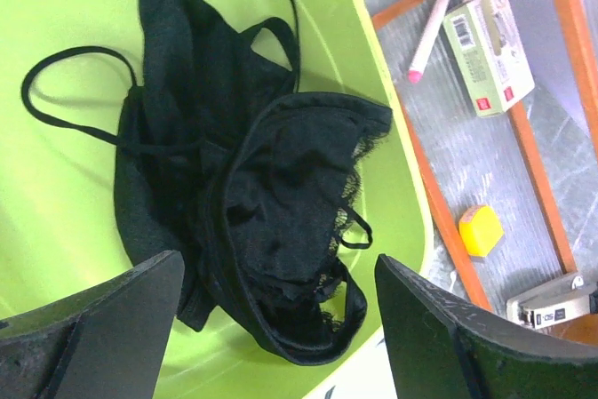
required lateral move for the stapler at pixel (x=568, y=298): right
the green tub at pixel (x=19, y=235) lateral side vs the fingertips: left
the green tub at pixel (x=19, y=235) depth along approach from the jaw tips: 6 cm
